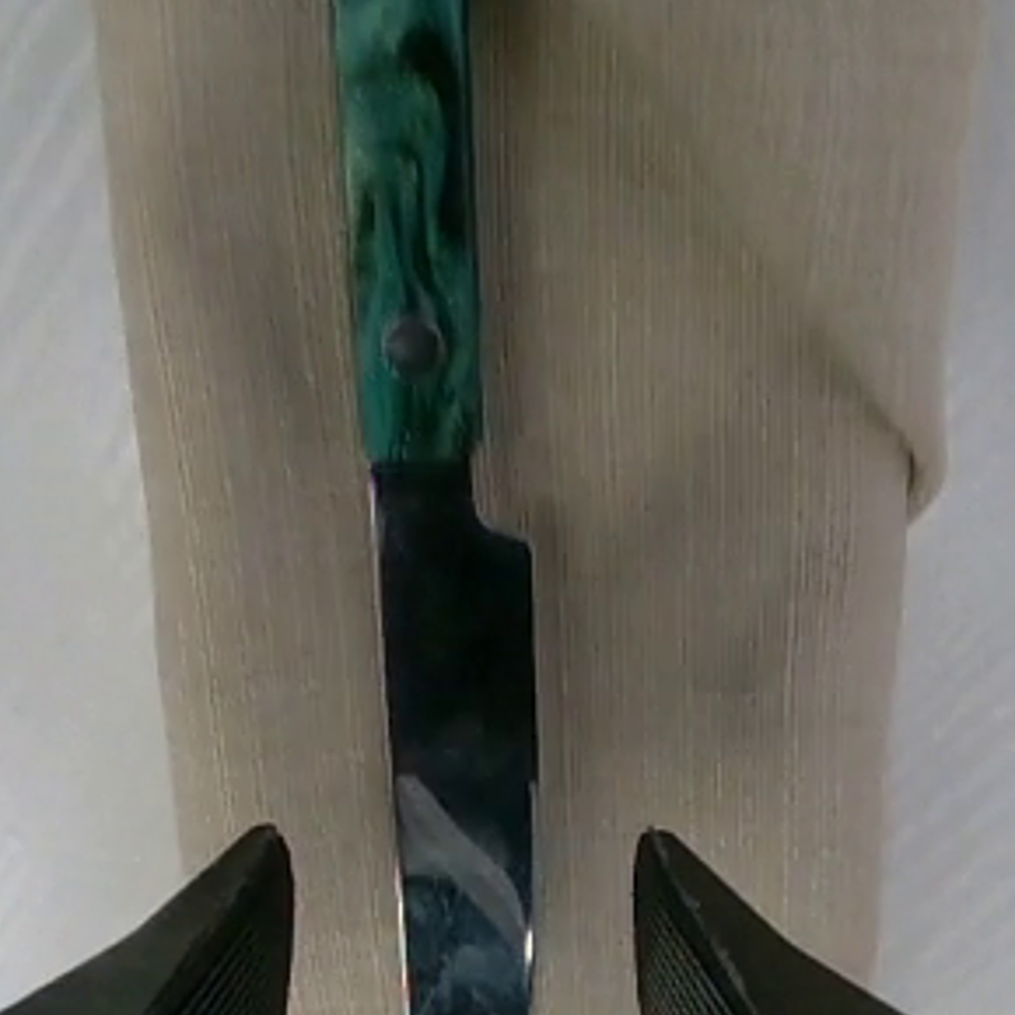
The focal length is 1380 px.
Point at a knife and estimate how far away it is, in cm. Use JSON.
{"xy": [449, 572], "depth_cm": 14.7}
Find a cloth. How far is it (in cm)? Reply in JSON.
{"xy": [729, 47], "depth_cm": 13.0}
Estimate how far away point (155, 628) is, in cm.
17.6
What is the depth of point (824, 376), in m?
0.15
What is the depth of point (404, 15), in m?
0.13
